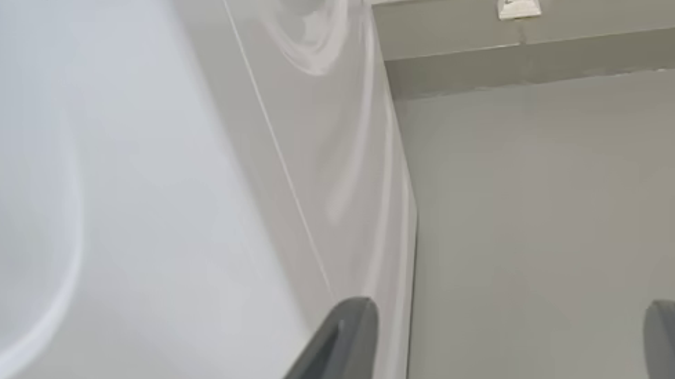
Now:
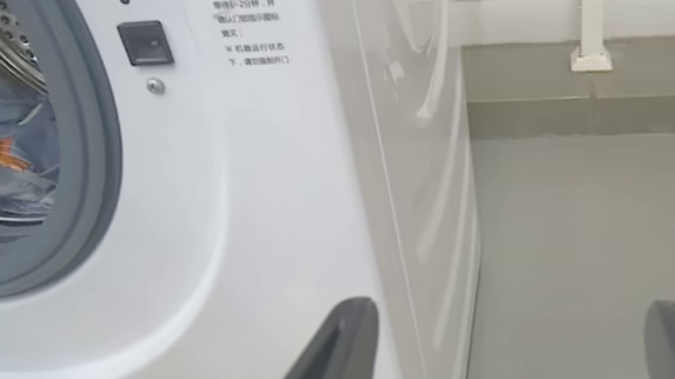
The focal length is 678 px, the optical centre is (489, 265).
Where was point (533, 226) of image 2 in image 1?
[470, 183]
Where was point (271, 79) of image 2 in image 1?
[96, 12]
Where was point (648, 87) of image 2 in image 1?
[579, 29]
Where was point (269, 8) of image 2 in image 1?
out of view
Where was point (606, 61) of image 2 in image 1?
[534, 5]
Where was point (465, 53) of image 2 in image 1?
[380, 8]
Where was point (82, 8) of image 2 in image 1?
out of view
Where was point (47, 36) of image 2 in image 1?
out of view
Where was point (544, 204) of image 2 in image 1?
[481, 160]
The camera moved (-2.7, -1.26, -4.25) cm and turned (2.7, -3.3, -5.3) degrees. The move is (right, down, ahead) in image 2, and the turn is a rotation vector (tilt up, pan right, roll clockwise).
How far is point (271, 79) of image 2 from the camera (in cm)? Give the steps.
In image 1: (96, 12)
Lens distortion: small
Corrected for the turn = (96, 12) rotated by (-2.7, 3.3, 5.3) degrees = (175, 23)
Parallax in x = 175 - 271 = -96 px
Pixels from centre = 175 - 489 = -314 px
Depth = (focal length × move right - pixels from centre × move ahead) / parallax = (678 × (-2.7) - (-314) × (-4.25)) / (-96) = (-1830.6 - 1334.5) / (-96) = -3165.1 / (-96) = 33.0 cm
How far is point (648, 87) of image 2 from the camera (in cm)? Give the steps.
In image 1: (579, 29)
Lens distortion: small
Corrected for the turn = (579, 29) rotated by (-2.7, 3.3, 5.3) degrees = (637, 73)
Parallax in y = 73 - 87 = -14 px
Pixels from centre = 73 - 265 = -192 px
Depth = (focal length × move down - pixels from centre × move ahead) / parallax = (678 × (-1.26) - (-192) × (-4.25)) / (-14) = (-854.28 - 816) / (-14) = -1670.28 / (-14) = 119.3 cm
